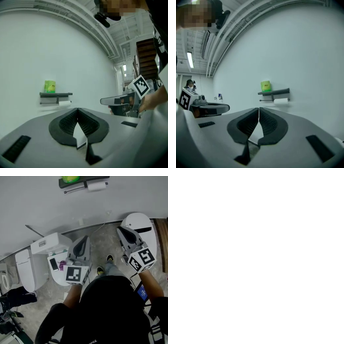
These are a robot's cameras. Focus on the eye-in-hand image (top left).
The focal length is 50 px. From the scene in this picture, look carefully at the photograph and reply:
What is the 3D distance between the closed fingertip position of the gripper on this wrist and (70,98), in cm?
47.8

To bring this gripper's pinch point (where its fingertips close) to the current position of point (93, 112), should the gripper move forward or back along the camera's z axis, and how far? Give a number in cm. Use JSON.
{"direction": "back", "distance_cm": 2.7}

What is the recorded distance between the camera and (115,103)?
16.0cm

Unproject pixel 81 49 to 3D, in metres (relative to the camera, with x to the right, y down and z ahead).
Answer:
(-0.036, -0.617, 0.796)

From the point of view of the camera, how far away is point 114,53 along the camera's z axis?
188.8cm

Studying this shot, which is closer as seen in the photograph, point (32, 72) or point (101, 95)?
point (32, 72)

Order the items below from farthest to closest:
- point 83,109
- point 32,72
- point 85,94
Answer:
point 85,94 → point 32,72 → point 83,109

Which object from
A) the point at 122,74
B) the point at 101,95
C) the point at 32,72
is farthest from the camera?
the point at 122,74

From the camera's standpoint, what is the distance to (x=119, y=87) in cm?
295.2

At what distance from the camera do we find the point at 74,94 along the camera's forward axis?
1.961 ft

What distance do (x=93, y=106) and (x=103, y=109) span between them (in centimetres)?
50.4

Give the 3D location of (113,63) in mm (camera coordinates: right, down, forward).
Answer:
(1923, -1313, 2859)

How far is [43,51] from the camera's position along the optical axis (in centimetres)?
36.5

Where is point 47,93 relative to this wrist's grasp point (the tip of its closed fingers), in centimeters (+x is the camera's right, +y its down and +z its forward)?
(-26.4, 2.1, 19.7)

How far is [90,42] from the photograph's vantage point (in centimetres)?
116.0

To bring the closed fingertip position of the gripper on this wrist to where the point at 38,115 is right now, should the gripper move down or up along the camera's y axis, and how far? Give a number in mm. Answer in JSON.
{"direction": "down", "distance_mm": 231}

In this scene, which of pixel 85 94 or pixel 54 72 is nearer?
pixel 54 72

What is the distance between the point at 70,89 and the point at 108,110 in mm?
1469

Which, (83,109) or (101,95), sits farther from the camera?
(101,95)

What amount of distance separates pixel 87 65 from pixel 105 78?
0.829 metres

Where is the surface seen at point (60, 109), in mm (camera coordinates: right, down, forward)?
(-237, 267, 451)

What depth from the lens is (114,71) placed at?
262.3 centimetres

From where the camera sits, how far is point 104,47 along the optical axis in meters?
1.701

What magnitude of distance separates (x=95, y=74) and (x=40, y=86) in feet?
3.041

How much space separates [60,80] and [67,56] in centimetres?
35.1

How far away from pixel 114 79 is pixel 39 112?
2791mm

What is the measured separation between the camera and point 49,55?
0.418 metres
